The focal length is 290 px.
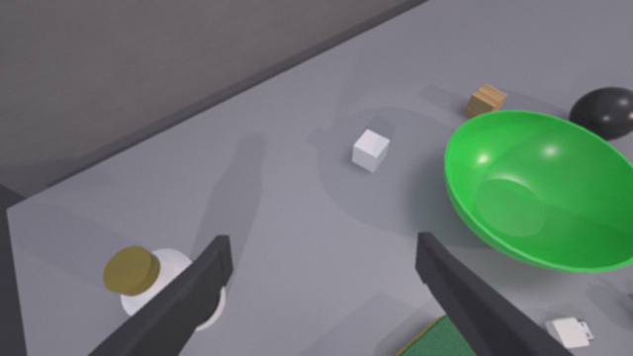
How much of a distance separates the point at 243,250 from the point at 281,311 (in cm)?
7.6

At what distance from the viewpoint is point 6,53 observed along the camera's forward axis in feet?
1.026

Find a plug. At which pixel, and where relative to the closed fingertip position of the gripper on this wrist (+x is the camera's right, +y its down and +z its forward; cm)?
(570,331), offset (21.7, 9.3, 9.1)

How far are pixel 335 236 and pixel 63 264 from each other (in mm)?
302

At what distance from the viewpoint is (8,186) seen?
402mm

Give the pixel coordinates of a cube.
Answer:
(370,150)

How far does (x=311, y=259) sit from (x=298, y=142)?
16.4 centimetres

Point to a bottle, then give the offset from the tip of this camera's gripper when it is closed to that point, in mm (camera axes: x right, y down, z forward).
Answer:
(149, 277), offset (-112, 24, 27)

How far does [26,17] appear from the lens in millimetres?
303

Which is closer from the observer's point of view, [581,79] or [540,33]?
[581,79]

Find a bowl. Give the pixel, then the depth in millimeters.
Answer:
[542,191], 331 millimeters

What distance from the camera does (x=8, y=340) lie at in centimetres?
87.9

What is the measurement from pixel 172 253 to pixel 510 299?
1.017 feet

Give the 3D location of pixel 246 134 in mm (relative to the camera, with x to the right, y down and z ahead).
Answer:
(-100, -61, 407)

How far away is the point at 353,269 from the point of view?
29.8 centimetres

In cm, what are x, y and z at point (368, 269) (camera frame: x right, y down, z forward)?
(5.4, 9.5, 29.8)

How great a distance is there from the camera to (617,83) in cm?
43.1

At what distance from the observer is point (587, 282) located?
282mm

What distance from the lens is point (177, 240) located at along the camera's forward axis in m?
0.324

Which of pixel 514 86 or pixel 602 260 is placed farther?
pixel 514 86

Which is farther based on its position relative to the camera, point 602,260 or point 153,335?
point 602,260

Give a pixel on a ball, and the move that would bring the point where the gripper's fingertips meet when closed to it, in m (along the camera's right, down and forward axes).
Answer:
(604,113), offset (0.331, -0.116, 0.173)
